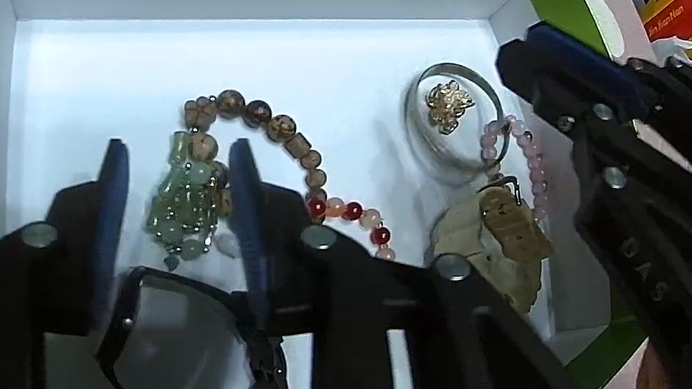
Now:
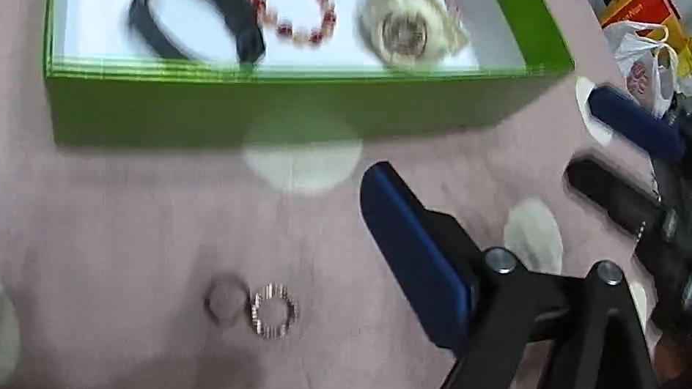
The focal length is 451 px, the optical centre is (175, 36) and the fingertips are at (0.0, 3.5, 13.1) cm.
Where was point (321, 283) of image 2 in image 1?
out of view
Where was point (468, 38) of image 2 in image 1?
[550, 250]
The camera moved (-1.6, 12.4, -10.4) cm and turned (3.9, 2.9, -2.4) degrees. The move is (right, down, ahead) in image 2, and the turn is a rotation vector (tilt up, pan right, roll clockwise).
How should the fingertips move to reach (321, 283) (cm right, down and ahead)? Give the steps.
Same point in image 1: out of view, so can't triangulate
Depth by eye ≈ 17.4 cm
Right of the camera ≈ 6.6 cm
Down from the camera ≈ 11.2 cm
From the fingertips = (right, down, depth) - fingertips = (6.6, 11.2, 17.4) - (0.0, 3.5, 13.1) = (6.6, 7.7, 4.3) cm
Between the fingers? no
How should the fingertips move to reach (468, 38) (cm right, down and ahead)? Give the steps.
Same point in image 1: (550, 250)
Lens distortion: too large to triangulate
Depth by eye ≈ 25.5 cm
Right of the camera ≈ 19.5 cm
Down from the camera ≈ 0.1 cm
From the fingertips = (right, down, depth) - fingertips = (19.5, 0.1, 25.5) - (0.0, 3.5, 13.1) = (19.5, -3.4, 12.4) cm
Between the fingers? no
